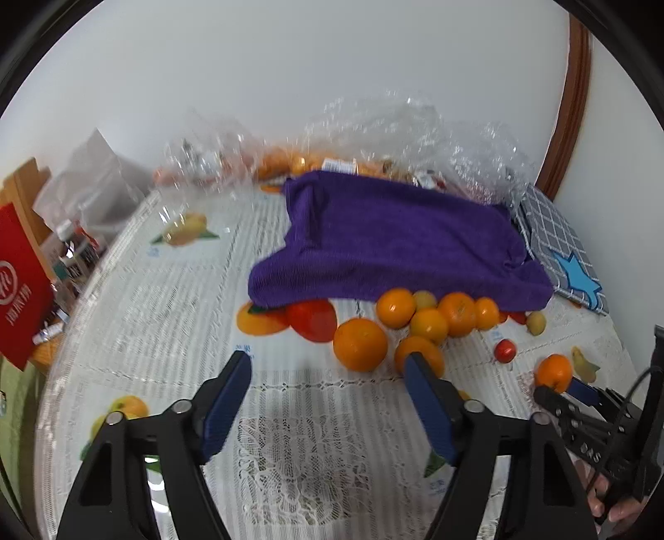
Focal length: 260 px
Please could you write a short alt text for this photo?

Oranges and other small round fruits lie beside a purple cloth on a patterned tablecloth, with black gripper fingers in the foreground.

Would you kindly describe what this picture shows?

A table with a fruit-patterned cover holds a purple cloth, several oranges and smaller fruits, and clear plastic bags at the back, while black gripper parts reach in from the bottom and another black device is held at the right.

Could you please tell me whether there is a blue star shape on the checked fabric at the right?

Yes, there is.

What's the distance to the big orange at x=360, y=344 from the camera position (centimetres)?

17.1 cm

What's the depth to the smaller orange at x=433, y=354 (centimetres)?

17.2 cm

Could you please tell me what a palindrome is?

A palindrome is a word or phrase that reads the same forwards and backwards, such as "level".

